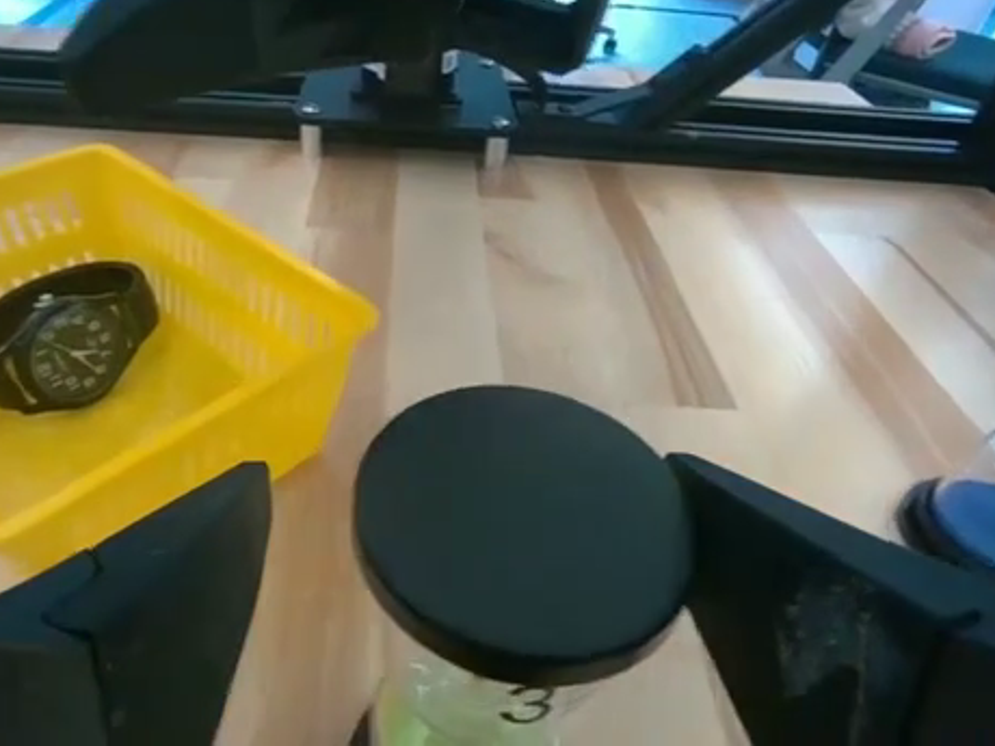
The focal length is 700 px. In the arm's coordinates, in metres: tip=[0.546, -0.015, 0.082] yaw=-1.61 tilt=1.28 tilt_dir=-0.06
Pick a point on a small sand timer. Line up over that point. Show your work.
Small sand timer: pixel (518, 535)
Spot straight below the gripper: (473, 485)
Error right in the image ≈ 0.003 m
Error up in the image ≈ -0.019 m
Image right, in the arm's axes = (cos(yaw), sin(yaw)) = (cos(-1.61), sin(-1.61)) = (-0.039, -0.999)
Image up, in the arm's axes = (-sin(yaw), cos(yaw)) = (0.999, -0.039)
Move = error right * image right + error up * image up = 0.003 * (-0.039, -0.999) + (-0.019) * (0.999, -0.039) = (-0.019, -0.002) m
Goal = tip + move = (0.546, -0.015) + (-0.019, -0.002) = (0.527, -0.017) m
Distance to move = sqrt((-0.019)^2 + (-0.002)^2) = 0.019 m
Lined up already (within 0.02 m)? 0.019 < 0.02, so yes
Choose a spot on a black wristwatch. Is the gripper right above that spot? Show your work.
Black wristwatch: pixel (61, 336)
Spot straight below the gripper: (473, 485)
Error right in the image ≈ -0.118 m
Error up in the image ≈ 0.107 m
Image right, in the arm's axes = (cos(yaw), sin(yaw)) = (cos(-1.61), sin(-1.61)) = (-0.039, -0.999)
Image up, in the arm's axes = (-sin(yaw), cos(yaw)) = (0.999, -0.039)
Move = error right * image right + error up * image up = -0.118 * (-0.039, -0.999) + 0.107 * (0.999, -0.039) = (0.111, 0.114) m
Goal = tip + move = (0.546, -0.015) + (0.111, 0.114) = (0.657, 0.099) m
Distance to move = sqrt(0.111^2 + 0.114^2) = 0.159 m
Lined up (within 0.02 m)? 0.159 >= 0.02, so no
